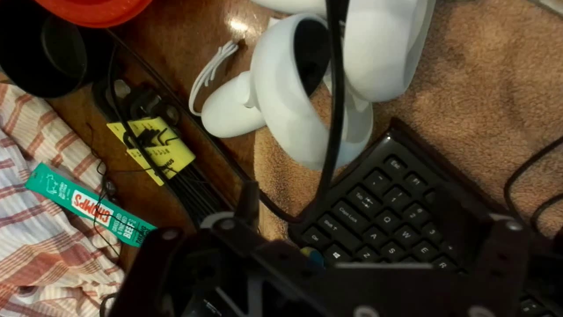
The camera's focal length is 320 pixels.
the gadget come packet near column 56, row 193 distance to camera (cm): 33
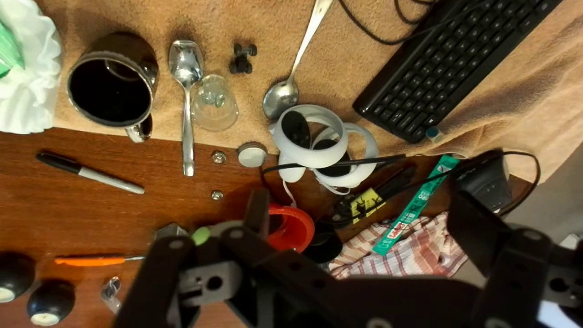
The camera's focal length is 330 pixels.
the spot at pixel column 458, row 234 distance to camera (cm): 15
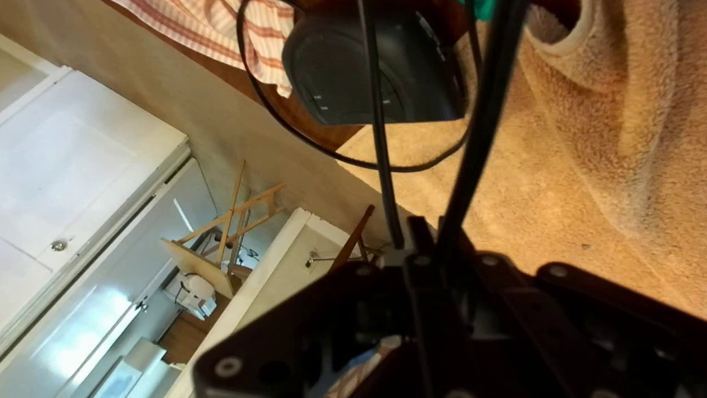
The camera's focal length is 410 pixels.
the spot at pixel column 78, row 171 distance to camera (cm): 236
